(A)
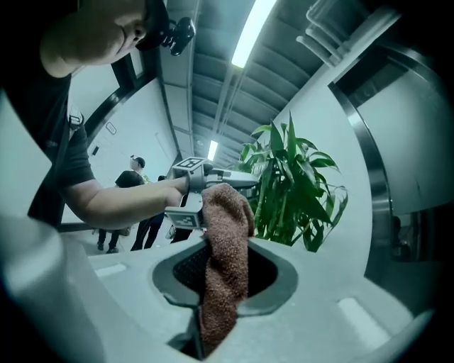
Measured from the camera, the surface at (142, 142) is 210.8 centimetres away.
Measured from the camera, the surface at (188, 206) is 15.4 centimetres away.
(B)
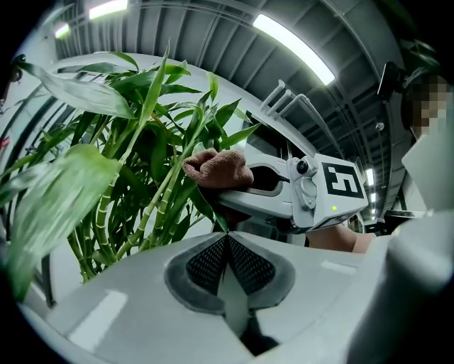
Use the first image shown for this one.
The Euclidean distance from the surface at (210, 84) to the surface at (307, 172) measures 243.7 centimetres.
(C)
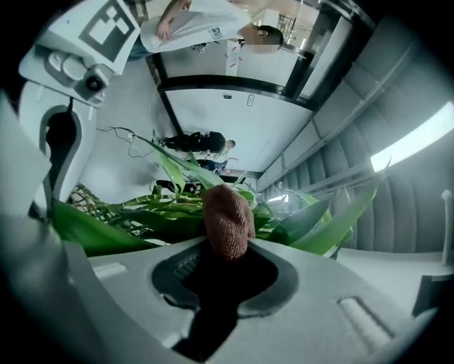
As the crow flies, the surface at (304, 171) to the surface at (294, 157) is 46.2 centimetres.
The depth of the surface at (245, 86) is 160.5 centimetres.
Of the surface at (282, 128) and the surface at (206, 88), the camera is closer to the surface at (206, 88).
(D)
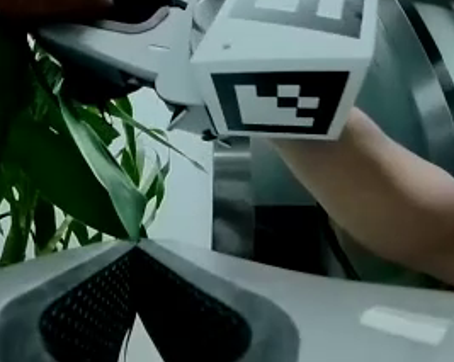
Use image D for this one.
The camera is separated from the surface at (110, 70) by 13.0 centimetres.
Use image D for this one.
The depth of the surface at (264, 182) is 65.7 centimetres.
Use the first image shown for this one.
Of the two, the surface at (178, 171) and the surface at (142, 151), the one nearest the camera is the surface at (178, 171).
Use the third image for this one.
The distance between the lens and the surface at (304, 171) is 232.3 centimetres.
